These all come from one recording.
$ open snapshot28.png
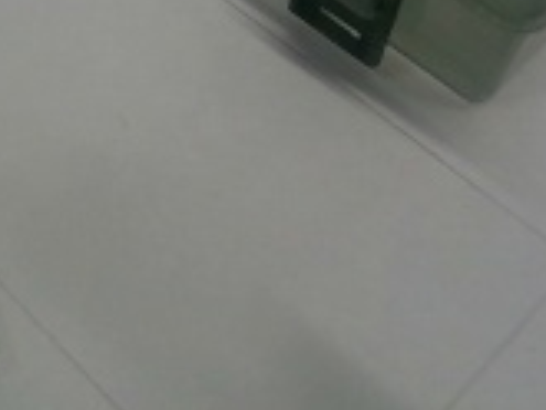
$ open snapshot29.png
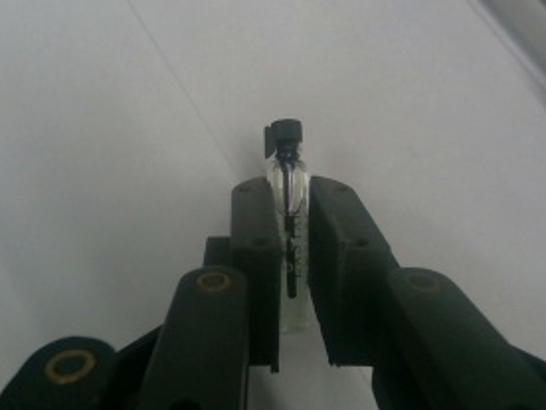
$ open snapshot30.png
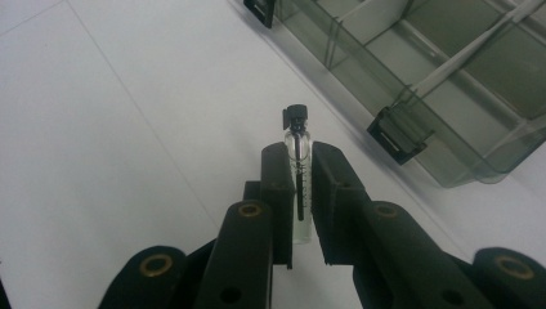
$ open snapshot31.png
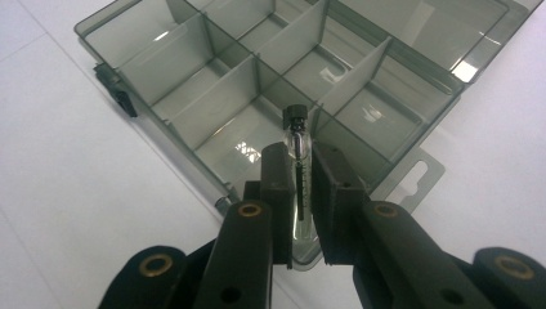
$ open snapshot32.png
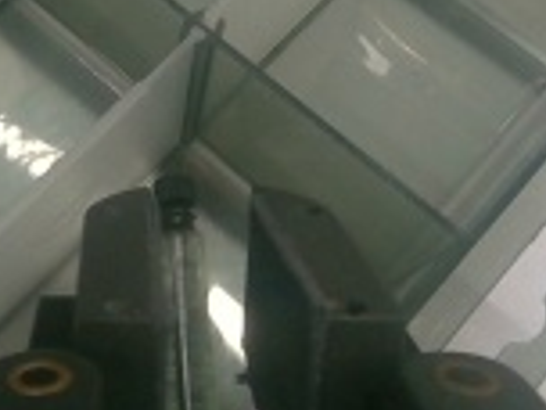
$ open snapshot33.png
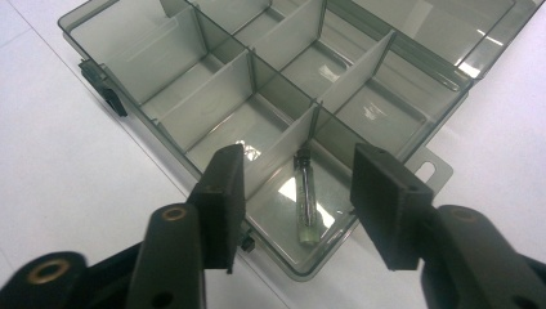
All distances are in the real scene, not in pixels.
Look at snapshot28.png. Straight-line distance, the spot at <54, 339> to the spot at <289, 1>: 0.099 metres.
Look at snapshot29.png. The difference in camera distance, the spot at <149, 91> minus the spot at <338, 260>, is 0.062 metres.
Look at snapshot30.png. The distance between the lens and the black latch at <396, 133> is 0.134 metres.
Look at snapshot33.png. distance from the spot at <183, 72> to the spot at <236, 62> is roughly 0.062 metres
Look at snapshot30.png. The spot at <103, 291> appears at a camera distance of 0.143 metres.
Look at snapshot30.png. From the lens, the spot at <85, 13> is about 0.200 metres away.
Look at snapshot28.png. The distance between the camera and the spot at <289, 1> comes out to 0.181 metres.
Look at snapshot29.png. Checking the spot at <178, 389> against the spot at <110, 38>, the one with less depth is the spot at <178, 389>.
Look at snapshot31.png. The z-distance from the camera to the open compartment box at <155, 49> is 0.167 metres.
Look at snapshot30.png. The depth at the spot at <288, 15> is 0.170 metres.
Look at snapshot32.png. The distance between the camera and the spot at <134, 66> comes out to 0.147 metres.
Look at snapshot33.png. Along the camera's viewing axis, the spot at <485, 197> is 0.160 metres out.
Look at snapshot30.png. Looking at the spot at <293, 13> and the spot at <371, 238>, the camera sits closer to the spot at <371, 238>.
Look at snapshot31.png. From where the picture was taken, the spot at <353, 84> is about 0.170 metres away.
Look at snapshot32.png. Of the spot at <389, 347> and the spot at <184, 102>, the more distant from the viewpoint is the spot at <184, 102>.
